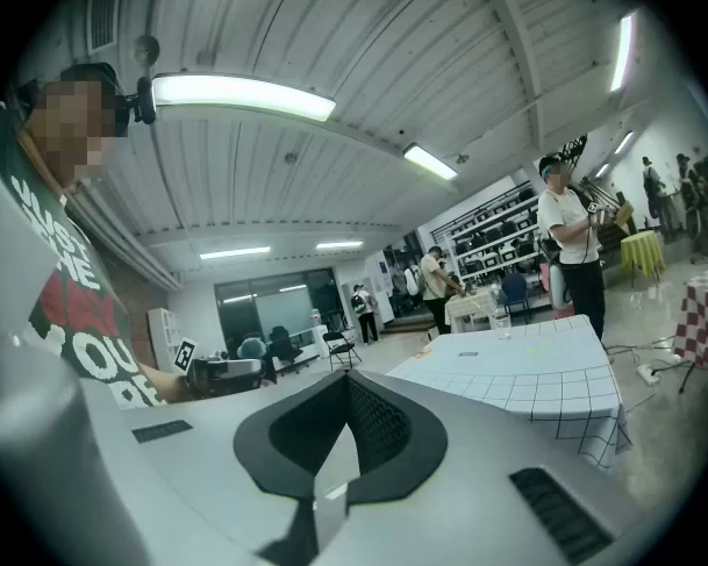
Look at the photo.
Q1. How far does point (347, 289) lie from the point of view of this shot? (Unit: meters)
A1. 5.425

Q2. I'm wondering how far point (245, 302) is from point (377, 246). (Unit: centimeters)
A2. 410.5

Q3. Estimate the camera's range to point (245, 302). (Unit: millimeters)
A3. 4168

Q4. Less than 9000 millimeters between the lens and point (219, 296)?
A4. Yes.

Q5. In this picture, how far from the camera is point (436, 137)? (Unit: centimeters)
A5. 184.6

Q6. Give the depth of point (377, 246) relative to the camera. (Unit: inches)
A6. 212.8

